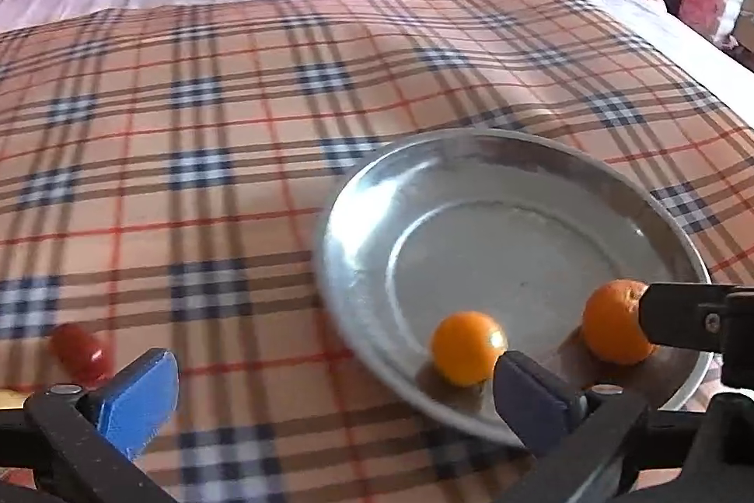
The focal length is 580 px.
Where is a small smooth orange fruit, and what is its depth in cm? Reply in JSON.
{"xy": [466, 348], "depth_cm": 23.6}
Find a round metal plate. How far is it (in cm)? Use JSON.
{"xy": [525, 161], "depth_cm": 34.7}
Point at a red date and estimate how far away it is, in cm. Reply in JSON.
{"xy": [82, 348], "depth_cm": 23.0}
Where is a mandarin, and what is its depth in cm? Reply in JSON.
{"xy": [616, 321], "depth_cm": 24.6}
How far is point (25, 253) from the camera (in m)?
0.289
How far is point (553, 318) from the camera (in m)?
0.280
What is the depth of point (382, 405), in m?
0.237
